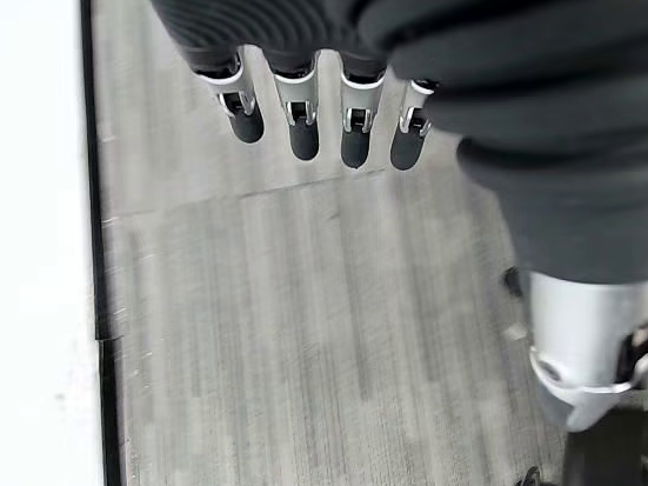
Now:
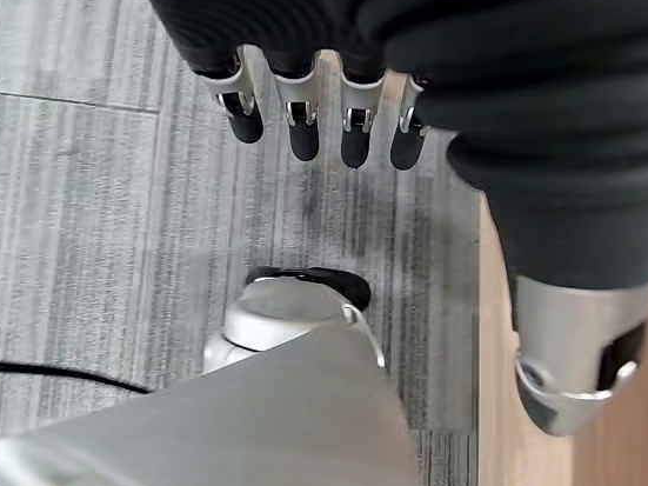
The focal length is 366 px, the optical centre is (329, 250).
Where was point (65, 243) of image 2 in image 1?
[352, 278]
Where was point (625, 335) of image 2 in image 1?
on the gripper
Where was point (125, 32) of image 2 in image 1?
hidden
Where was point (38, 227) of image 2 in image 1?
[329, 271]
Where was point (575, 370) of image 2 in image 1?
on the gripper
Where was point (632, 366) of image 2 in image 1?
on the gripper
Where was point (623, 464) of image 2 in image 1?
out of view
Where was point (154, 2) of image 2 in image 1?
on the gripper
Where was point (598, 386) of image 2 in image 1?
on the gripper
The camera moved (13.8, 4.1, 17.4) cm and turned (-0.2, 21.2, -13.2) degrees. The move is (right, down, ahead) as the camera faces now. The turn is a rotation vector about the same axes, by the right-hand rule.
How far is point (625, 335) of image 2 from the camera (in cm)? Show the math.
In image 1: it moves with the camera, so can't triangulate
Estimated depth: about 7.3 cm
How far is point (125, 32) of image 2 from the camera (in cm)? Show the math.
In image 1: hidden, so can't triangulate
Estimated depth: about 57.4 cm
